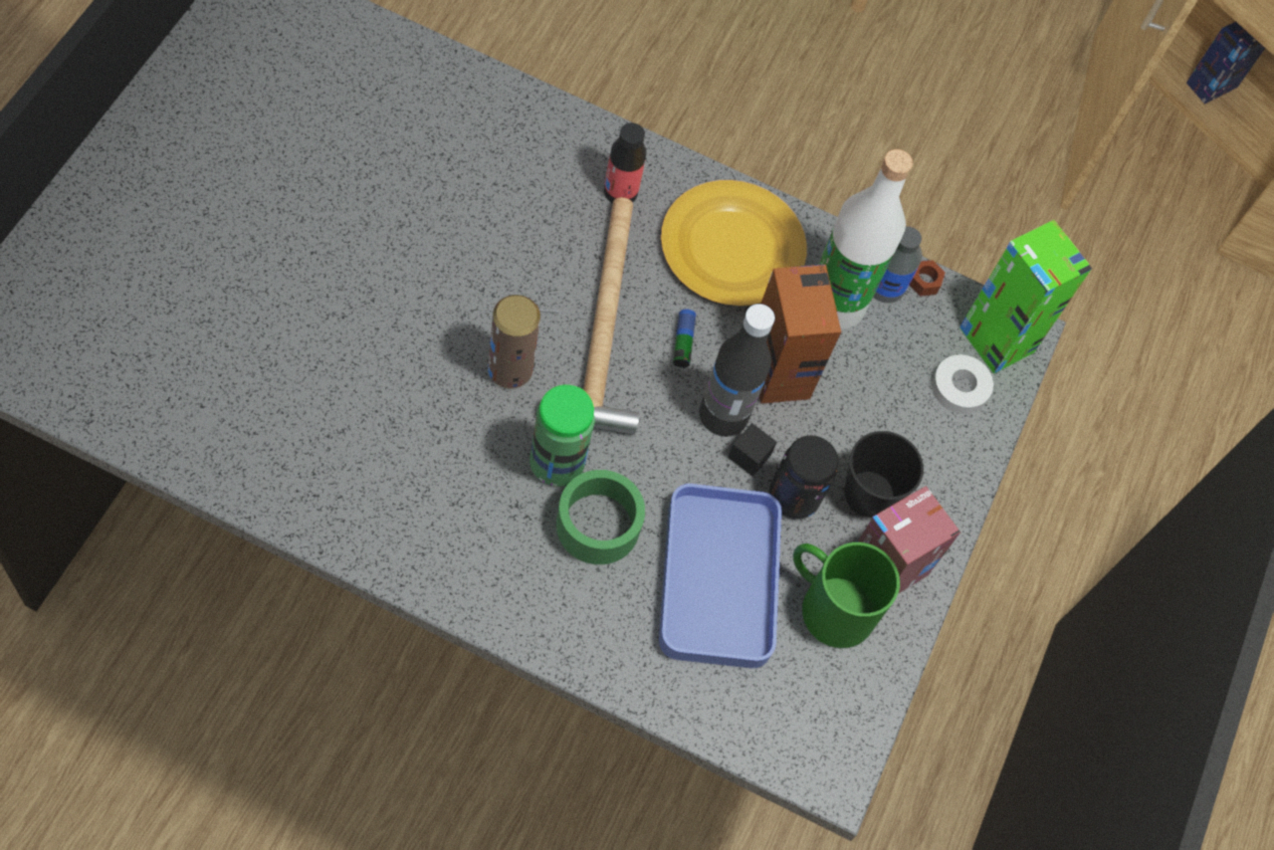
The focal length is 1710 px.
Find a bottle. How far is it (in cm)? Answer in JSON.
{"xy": [866, 240], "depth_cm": 191.8}
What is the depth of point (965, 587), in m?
2.83
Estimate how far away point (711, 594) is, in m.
1.91
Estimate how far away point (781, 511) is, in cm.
195.6
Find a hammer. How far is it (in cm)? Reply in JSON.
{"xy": [607, 323], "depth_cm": 202.4}
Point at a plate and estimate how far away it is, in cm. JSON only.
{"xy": [731, 240], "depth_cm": 212.2}
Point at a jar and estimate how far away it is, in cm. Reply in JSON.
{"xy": [561, 435], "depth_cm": 183.3}
